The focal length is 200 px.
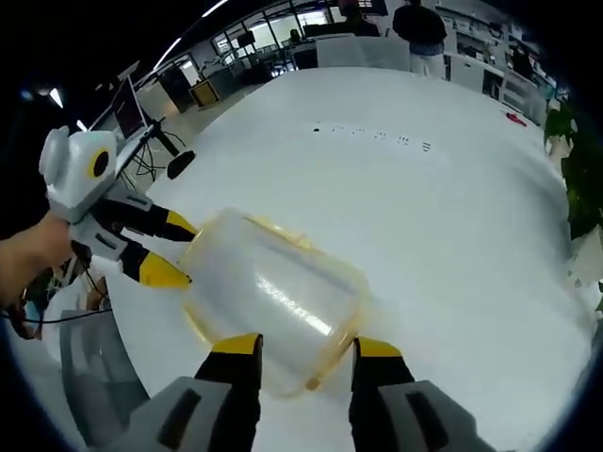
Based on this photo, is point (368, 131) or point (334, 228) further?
point (368, 131)

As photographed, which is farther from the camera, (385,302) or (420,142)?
(420,142)

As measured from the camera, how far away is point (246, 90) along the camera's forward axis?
3.305 m

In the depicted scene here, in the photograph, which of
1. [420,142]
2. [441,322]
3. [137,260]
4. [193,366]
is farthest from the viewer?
[420,142]

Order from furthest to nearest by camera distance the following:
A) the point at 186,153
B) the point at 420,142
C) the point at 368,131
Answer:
the point at 186,153, the point at 368,131, the point at 420,142

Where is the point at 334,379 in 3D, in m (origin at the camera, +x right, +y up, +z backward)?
(0.031, -0.134, -0.155)

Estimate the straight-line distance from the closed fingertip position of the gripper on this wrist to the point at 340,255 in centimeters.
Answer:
10.4

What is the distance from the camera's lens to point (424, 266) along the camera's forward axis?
0.608ft

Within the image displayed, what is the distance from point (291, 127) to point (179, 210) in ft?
0.985

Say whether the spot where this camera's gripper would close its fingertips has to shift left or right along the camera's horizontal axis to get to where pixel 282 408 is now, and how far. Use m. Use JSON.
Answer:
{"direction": "left", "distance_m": 0.033}

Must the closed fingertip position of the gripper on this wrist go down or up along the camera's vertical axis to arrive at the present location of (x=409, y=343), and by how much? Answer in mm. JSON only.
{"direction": "down", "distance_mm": 44}

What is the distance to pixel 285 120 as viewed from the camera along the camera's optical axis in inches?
16.36

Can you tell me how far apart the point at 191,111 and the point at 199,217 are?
5.747 metres

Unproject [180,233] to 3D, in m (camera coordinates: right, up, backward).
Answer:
(-0.135, 0.008, -0.189)

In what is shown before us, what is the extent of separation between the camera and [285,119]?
417 mm

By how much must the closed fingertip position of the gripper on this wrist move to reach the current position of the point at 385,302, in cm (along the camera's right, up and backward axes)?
(7.2, -0.7, -5.3)

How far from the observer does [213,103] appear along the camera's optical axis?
362.2cm

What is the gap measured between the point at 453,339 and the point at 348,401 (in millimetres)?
122

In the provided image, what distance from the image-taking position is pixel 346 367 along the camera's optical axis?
0.153m

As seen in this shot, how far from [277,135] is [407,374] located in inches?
17.35

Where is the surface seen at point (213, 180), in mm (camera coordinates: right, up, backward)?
(-185, 125, -367)

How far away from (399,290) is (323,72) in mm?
854

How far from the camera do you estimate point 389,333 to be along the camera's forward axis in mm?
165

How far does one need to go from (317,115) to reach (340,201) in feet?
0.897

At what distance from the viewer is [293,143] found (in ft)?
1.145

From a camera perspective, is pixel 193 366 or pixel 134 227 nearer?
pixel 134 227

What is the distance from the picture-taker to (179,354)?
0.681ft
